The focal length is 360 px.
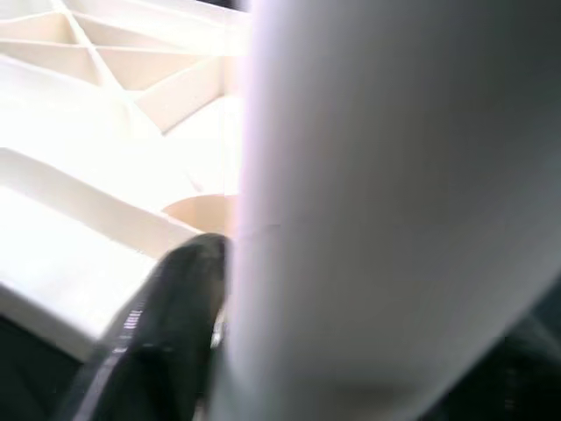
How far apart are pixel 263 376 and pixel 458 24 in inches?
2.28

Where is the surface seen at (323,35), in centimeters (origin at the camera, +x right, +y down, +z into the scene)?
(0.5, -2.0, 4.2)

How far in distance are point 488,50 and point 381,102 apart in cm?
1.3

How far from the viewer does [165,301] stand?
61 millimetres

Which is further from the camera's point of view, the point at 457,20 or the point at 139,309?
the point at 139,309

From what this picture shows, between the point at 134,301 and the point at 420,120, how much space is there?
0.179ft

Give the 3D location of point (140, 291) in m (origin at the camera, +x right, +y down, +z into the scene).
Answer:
(-0.026, 0.016, 0.065)

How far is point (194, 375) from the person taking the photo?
6.0cm

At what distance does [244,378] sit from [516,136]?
2.21 inches

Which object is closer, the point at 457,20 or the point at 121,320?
the point at 457,20

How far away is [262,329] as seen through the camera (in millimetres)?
57

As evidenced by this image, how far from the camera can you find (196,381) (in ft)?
0.20

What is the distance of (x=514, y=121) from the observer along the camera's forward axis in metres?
0.04

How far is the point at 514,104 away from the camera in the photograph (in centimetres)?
4.2

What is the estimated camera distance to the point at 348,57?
0.137 feet

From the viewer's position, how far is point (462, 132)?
0.144 feet

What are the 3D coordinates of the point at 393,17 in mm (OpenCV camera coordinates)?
(13, -21, 39)

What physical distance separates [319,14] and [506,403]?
0.07 m

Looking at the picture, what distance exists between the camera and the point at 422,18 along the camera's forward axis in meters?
0.04
